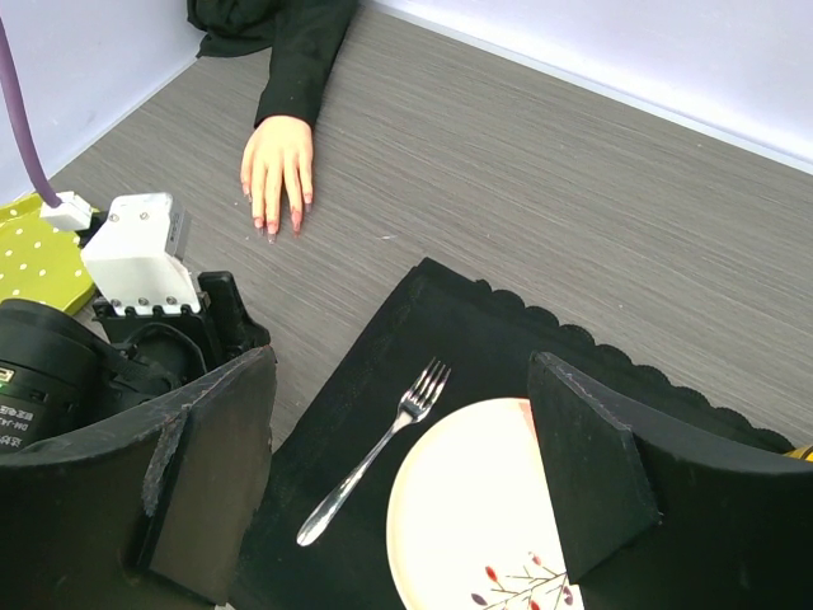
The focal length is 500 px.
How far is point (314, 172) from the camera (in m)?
0.605
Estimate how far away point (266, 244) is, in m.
0.561
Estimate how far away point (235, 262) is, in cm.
55.3
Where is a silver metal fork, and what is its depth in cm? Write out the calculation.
Location: (375, 445)
Endpoints: (299, 544), (447, 366)
Size in pixels = √((447 − 299)² + (544 − 366)²) = 231 px
Real size ≈ 19.9 cm
Distance from the camera = focal length × real size / size in pixels = 500 × 19.9 / 231 = 43.1 cm
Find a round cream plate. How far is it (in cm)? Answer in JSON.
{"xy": [470, 534], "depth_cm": 39.9}
